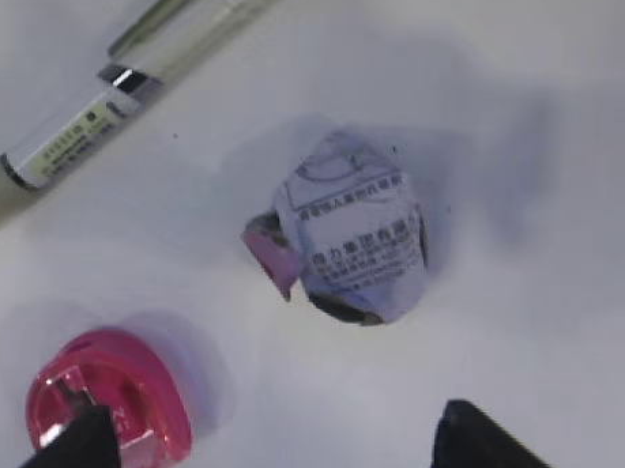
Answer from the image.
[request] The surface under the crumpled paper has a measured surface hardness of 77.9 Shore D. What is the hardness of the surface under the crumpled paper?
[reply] The surface has a hardness of 77.9 Shore D.
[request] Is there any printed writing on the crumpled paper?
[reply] Yes, there is.
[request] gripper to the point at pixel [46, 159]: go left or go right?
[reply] Left
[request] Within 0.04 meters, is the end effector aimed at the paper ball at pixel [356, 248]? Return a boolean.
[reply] True
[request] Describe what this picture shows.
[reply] A crumpled piece of printed paper lies on a pale surface, with a pen-like object at the upper left, a round object at the lower left and dark gripper tips along the bottom edge.
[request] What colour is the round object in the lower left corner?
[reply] The round object is pinkish red.
